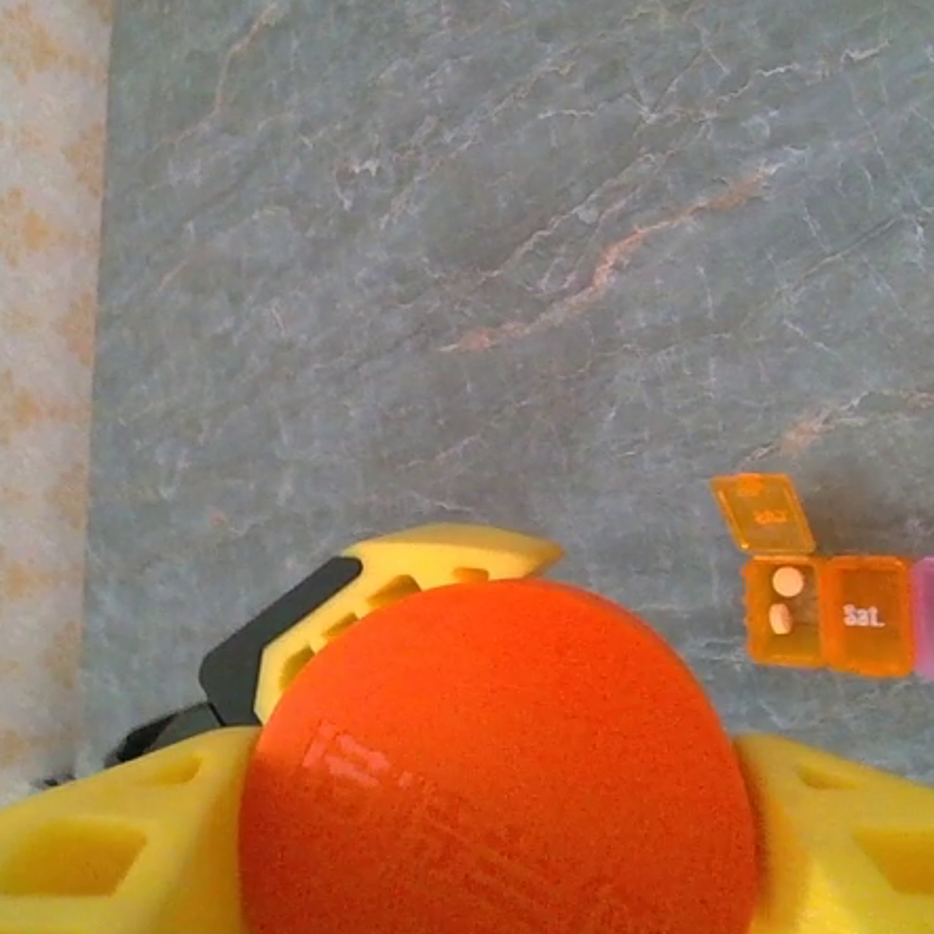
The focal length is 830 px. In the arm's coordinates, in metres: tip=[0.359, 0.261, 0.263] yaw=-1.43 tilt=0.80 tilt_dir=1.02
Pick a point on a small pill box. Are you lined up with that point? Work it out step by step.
Small pill box: at (880, 615)
Going straight down, the gripper lands at: (508, 777)
Gap right in the image ~ -0.015 m, after correcting for the viewing angle (in raw pixels, the point is right of the landing spot)
Gap up in the image ~ -0.012 m, after correcting for the viewing angle (in raw pixels, the point is above the landing spot)
Image right, in the arm's axes = (cos(yaw), sin(yaw)) = (cos(-1.43), sin(-1.43)) = (0.140, -0.990)
Image up, in the arm's axes = (-sin(yaw), cos(yaw)) = (0.990, 0.140)
Move = gap right * image right + gap up * image up = -0.015 * (0.140, -0.990) + (-0.012) * (0.990, 0.140) = (-0.014, 0.013) m
Target = tip + move = (0.359, 0.261) + (-0.014, 0.013) = (0.345, 0.274) m
Length of the move = sqrt((-0.014)**2 + 0.013**2) = 0.019 m
Lined up (within 0.02 m)? 0.019 < 0.02, so yes
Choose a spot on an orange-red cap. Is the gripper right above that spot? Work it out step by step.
Orange-red cap: at (497, 780)
Going straight down, the gripper lands at: (508, 777)
Gap right in the image ~ 0.010 m
Gap up in the image ~ 0.006 m
Image right, in the arm's axes = (cos(yaw), sin(yaw)) = (cos(-1.43), sin(-1.43)) = (0.140, -0.990)
Image up, in the arm's axes = (-sin(yaw), cos(yaw)) = (0.990, 0.140)
Move = gap right * image right + gap up * image up = 0.010 * (0.140, -0.990) + 0.006 * (0.990, 0.140) = (0.007, -0.009) m
Target = tip + move = (0.359, 0.261) + (0.007, -0.009) = (0.366, 0.252) m
Length of the move = sqrt(0.007**2 + (-0.009)**2) = 0.011 m
Lined up (within 0.02 m)? 0.011 < 0.02, so yes
